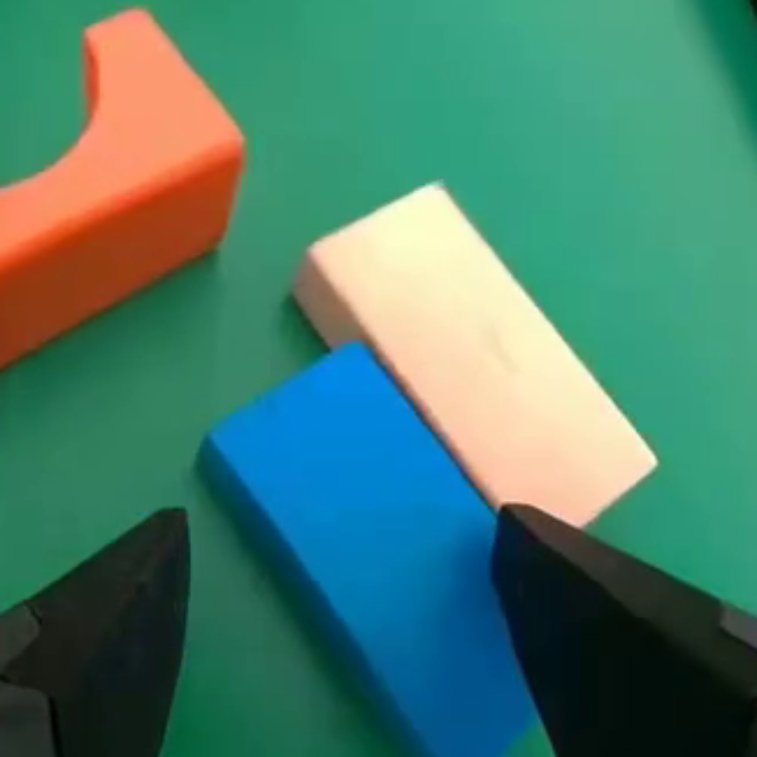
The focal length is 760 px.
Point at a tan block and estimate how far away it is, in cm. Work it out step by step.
Pixel: (474, 347)
Edge pixels: (352, 224), (590, 521)
Size in the image = sqrt((590 - 352)^2 + (521 - 224)^2) = 381 px
Physical size ≈ 5.9 cm
Distance = focal length * physical size / size in the image = 760 * 5.9 / 381 = 11.8 cm
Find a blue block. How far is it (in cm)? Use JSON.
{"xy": [370, 556], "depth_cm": 10.6}
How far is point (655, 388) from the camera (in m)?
0.138
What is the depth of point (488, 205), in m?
0.145
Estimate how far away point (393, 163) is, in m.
0.145
